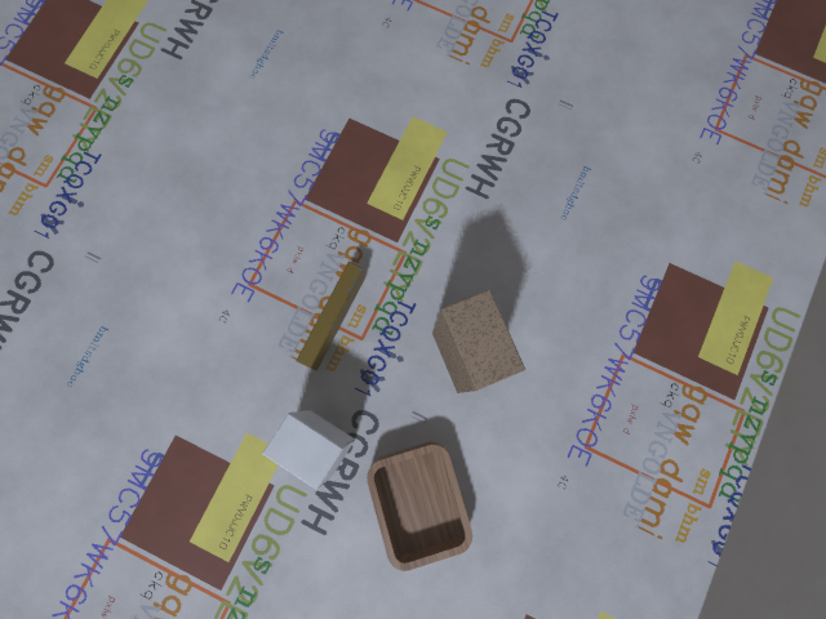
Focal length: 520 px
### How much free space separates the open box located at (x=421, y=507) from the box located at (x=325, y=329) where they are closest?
82 mm.

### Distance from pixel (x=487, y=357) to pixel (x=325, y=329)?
139 mm.

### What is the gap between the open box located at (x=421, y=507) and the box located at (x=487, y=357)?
41 mm.

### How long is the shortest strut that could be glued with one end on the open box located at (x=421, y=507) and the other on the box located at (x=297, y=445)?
21 mm.

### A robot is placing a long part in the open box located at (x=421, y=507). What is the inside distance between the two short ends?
66 mm.

